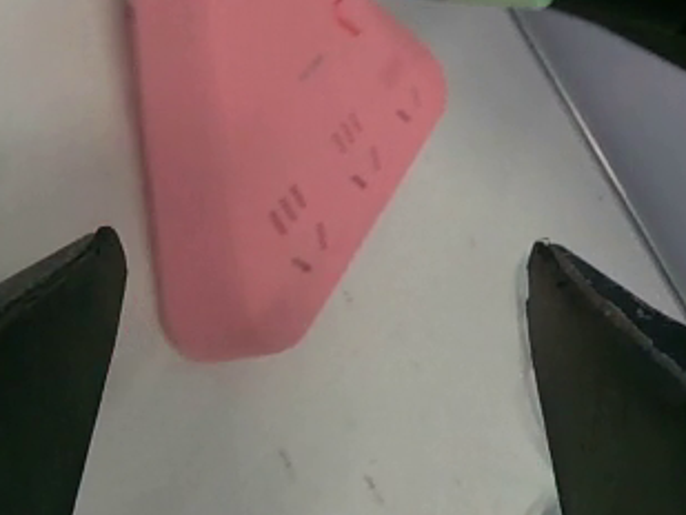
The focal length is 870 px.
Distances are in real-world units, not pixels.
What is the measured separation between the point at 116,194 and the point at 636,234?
0.346 m

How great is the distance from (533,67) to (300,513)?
29.4 centimetres

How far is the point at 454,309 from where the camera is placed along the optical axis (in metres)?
0.340

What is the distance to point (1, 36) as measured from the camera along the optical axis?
22.7 centimetres

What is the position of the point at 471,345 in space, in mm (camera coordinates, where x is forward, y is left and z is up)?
(342, -50, -33)

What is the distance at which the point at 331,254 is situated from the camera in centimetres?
25.1

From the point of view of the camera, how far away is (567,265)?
128mm

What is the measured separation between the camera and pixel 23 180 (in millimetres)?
221

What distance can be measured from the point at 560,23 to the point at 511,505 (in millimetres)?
317

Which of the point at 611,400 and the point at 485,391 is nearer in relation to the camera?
the point at 611,400

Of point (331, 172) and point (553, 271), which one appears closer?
point (553, 271)

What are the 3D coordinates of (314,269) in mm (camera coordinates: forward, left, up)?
(243, 8, -3)

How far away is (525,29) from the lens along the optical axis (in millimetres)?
529

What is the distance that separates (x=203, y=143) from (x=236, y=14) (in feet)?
0.125

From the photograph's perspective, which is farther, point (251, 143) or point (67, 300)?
point (251, 143)

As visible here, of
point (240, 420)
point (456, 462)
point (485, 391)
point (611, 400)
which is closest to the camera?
point (611, 400)

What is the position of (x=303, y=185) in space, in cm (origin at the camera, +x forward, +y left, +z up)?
(24.5, 1.1, 2.1)

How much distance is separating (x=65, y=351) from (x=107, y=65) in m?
0.147

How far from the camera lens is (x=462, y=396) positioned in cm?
32.9

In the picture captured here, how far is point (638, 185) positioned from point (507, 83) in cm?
17.4

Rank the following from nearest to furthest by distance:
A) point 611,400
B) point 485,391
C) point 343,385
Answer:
point 611,400
point 343,385
point 485,391

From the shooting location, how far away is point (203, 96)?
0.227m

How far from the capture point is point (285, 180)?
239 mm
